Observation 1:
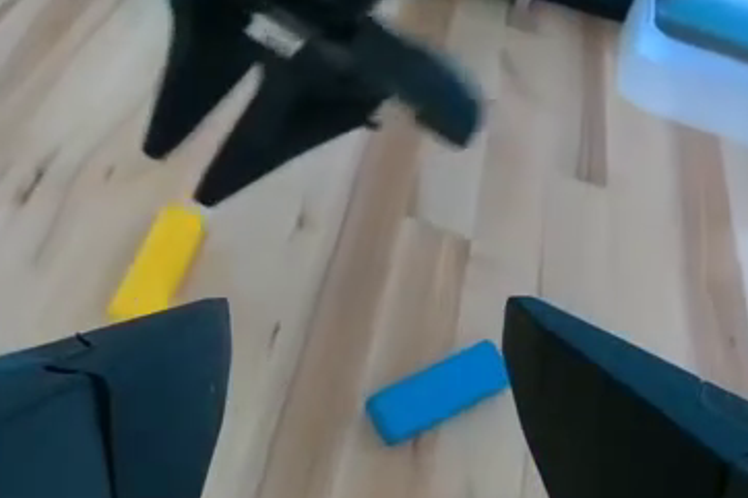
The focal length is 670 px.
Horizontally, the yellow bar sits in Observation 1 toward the left.
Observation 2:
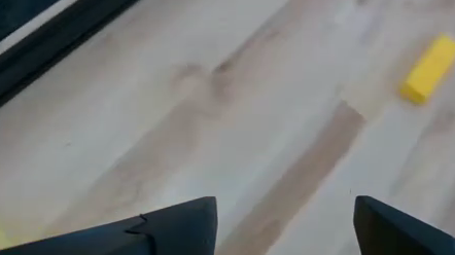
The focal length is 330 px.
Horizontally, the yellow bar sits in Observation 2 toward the right.
